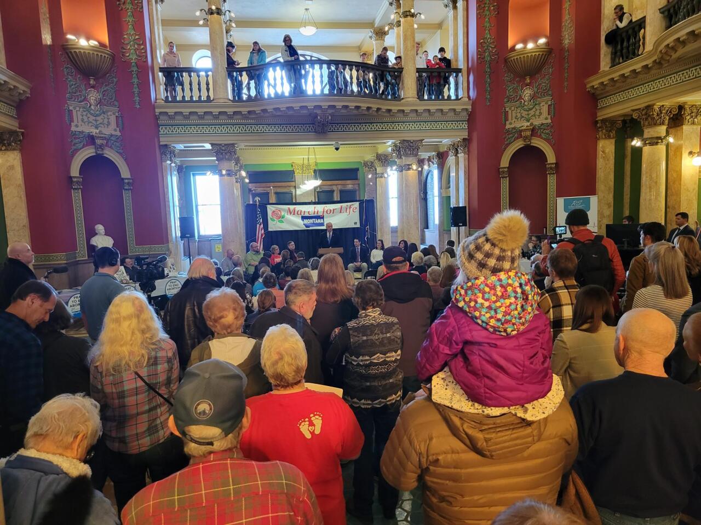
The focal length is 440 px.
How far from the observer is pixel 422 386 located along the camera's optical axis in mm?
1733

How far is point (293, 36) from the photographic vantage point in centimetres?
1543

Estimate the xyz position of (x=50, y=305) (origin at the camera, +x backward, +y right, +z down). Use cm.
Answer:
(-264, -178, 26)

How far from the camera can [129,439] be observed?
2.29 m

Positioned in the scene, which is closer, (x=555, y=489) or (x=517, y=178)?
(x=555, y=489)

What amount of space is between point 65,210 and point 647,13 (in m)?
12.0

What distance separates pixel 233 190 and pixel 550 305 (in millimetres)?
9260

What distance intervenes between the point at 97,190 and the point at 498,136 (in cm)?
977

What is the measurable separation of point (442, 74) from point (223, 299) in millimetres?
10607

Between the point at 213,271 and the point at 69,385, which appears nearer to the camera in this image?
the point at 69,385

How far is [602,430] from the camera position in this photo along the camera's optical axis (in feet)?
5.47

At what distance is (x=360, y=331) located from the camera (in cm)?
269

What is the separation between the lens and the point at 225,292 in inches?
106

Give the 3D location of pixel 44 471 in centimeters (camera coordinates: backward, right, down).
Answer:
(-129, -89, 61)

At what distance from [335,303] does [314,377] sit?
0.81 m

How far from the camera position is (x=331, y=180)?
16641mm

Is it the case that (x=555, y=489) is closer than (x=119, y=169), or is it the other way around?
(x=555, y=489)

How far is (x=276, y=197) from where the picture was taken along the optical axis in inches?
645

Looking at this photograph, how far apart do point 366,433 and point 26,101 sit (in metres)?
9.64

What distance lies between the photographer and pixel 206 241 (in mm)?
16141

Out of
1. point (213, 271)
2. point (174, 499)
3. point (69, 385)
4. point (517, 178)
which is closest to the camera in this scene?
point (174, 499)

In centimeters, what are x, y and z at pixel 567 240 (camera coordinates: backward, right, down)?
(-443, 216, -22)

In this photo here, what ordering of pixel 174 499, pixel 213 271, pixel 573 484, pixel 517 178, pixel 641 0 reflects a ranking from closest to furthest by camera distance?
pixel 174 499 → pixel 573 484 → pixel 213 271 → pixel 641 0 → pixel 517 178
